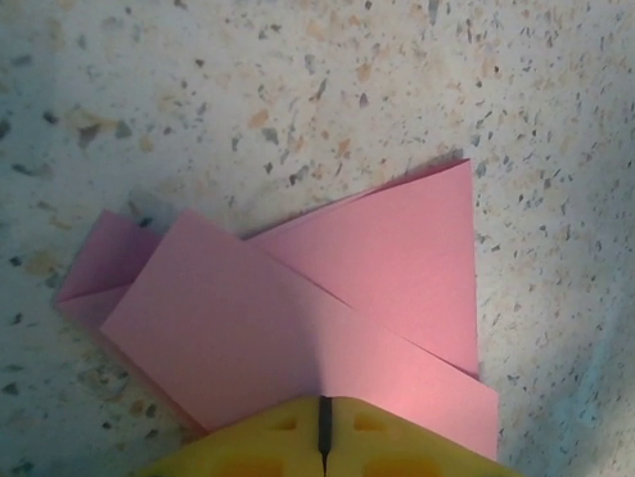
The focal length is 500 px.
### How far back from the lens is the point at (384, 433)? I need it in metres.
The depth is 0.08 m.

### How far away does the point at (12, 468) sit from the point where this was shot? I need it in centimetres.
The point at (12, 468) sits about 6 cm away.

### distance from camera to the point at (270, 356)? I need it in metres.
It's roughly 0.08 m from the lens.

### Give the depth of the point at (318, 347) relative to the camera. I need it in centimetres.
The point at (318, 347) sits about 9 cm away.

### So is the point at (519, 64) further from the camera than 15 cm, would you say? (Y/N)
N

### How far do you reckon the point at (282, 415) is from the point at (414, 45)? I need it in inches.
It's about 3 in.

